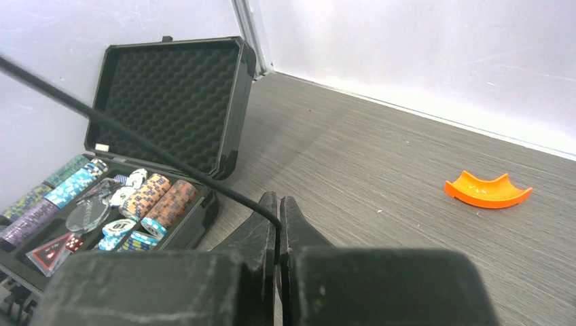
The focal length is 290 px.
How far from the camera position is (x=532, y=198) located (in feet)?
1.14

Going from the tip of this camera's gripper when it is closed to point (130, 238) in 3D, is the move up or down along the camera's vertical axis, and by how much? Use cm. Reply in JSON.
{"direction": "down", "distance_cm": 6.8}

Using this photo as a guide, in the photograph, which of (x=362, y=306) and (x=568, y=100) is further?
(x=568, y=100)

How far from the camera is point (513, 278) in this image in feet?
0.95

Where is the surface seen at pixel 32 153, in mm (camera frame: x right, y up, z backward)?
(-487, 26, -561)

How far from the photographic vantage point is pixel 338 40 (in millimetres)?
579

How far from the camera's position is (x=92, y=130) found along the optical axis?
1.845ft

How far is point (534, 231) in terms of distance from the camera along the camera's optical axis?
0.32 meters

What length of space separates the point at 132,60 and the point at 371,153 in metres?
0.47

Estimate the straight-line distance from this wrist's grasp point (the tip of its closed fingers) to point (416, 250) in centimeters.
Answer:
11.6

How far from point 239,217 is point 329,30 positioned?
408 mm

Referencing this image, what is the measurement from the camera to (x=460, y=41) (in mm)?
420

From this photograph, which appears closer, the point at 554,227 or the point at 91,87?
the point at 554,227

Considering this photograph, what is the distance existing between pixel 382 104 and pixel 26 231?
609mm

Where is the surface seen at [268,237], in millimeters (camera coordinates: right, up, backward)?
(-5, -22, -90)

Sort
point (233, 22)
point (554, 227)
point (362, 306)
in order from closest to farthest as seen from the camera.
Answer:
1. point (362, 306)
2. point (554, 227)
3. point (233, 22)

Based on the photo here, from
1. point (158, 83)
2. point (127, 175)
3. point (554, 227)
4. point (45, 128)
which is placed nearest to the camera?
point (554, 227)

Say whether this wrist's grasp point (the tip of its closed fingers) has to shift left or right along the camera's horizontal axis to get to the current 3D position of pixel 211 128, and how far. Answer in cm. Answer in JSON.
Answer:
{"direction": "left", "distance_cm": 10.9}

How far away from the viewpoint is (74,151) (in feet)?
2.00

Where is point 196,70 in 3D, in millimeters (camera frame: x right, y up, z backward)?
(-143, 156, -478)

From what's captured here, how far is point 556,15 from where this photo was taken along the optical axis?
33.4 centimetres

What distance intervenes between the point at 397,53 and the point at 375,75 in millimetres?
63

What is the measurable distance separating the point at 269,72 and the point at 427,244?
617mm

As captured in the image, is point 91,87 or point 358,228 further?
point 91,87

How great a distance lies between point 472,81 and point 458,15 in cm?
9.8

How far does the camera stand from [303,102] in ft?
2.04

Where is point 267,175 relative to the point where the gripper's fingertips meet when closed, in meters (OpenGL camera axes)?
(-0.025, 0.004, -0.328)
